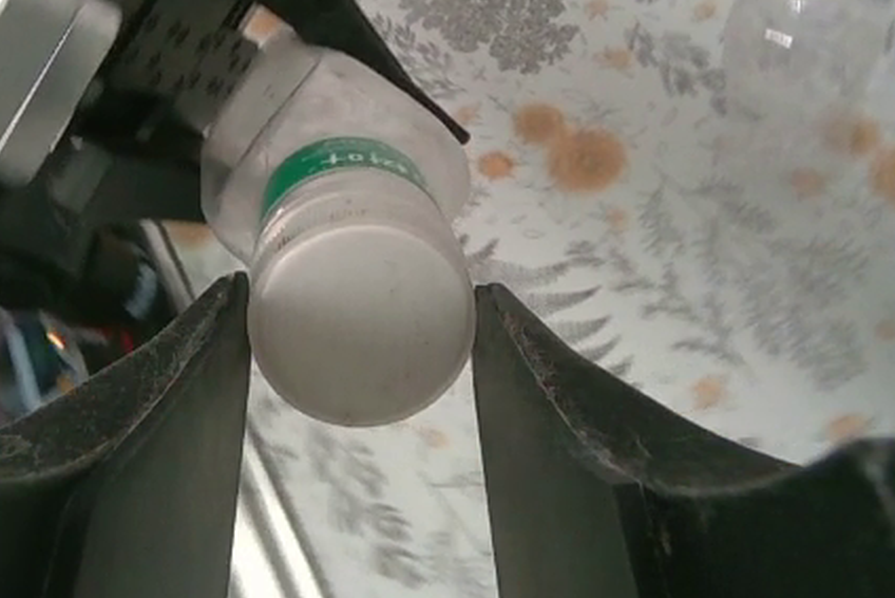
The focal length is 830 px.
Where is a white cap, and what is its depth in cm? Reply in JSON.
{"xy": [362, 320], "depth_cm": 13.8}
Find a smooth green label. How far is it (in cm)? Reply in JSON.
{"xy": [343, 151], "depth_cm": 17.5}
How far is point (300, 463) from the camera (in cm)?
47.0
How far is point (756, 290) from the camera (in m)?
0.435
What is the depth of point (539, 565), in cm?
9.4
